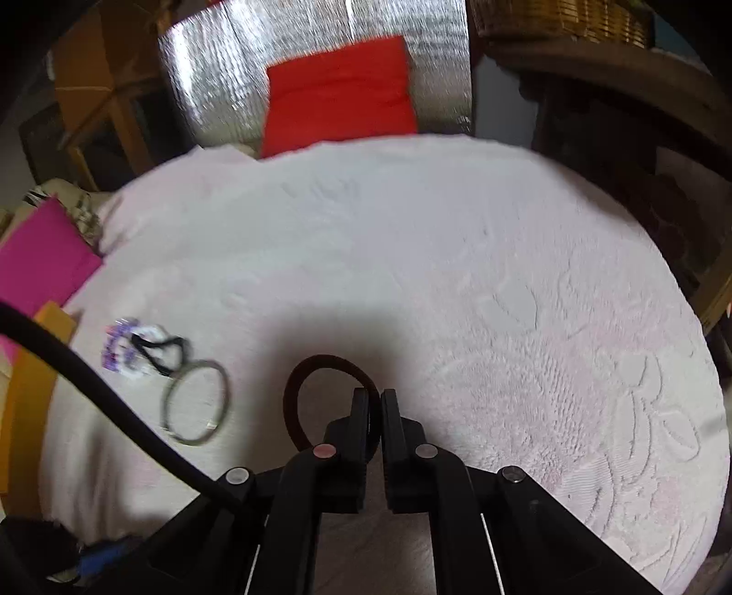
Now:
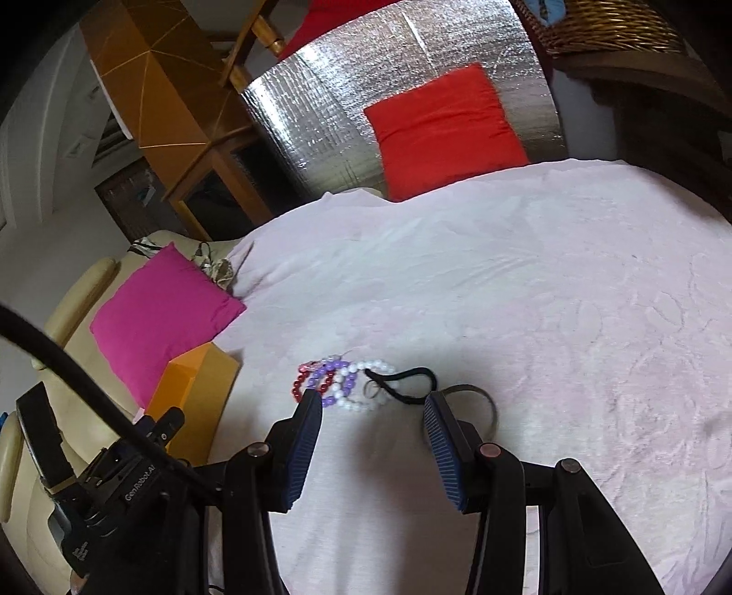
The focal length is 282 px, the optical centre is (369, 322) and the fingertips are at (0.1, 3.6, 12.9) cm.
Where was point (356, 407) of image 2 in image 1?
[128, 374]
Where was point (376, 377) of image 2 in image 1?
[141, 344]
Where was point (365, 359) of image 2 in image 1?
[149, 325]
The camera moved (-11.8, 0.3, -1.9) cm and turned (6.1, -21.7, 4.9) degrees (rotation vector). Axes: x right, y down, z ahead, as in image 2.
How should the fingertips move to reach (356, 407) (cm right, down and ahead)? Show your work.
Match in image 1: (128, 374)
Lens distortion: too large to triangulate
Depth ≈ 26.3 cm
Right of the camera ≈ -1.3 cm
Down from the camera ≈ 8.2 cm
Offset = (right, down, depth) − fingertips = (-1.3, 8.2, 26.3) − (0.1, 3.6, 12.9) = (-1.4, 4.6, 13.4) cm
Between the fingers? no
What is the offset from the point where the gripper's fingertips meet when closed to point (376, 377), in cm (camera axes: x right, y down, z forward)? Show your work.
Match in image 1: (141, 344)
Lens distortion: too large to triangulate
Depth ≈ 27.7 cm
Right of the camera = (x − centre x) × depth / focal length = (376 − 369) × 27.7 / 282 = 0.7 cm
Down from the camera = (y − centre y) × depth / focal length = (377 − 322) × 27.7 / 282 = 5.4 cm
Offset = (right, down, depth) − fingertips = (0.7, 5.4, 27.7) − (0.1, 3.6, 12.9) = (0.6, 1.8, 14.8) cm
Between the fingers? no
